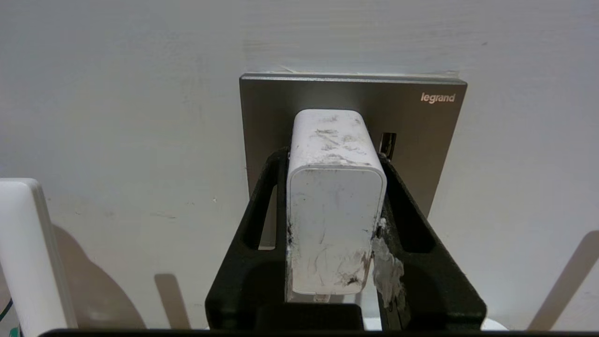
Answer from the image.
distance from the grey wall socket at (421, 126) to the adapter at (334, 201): 6 centimetres
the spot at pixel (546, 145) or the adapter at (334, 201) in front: the adapter at (334, 201)
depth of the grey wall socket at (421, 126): 13 centimetres
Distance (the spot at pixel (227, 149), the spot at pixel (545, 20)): 14 centimetres
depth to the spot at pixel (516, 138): 14 centimetres
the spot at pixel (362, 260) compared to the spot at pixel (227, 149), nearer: the spot at pixel (362, 260)
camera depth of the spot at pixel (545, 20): 12 centimetres
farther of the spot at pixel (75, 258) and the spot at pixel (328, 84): the spot at pixel (75, 258)
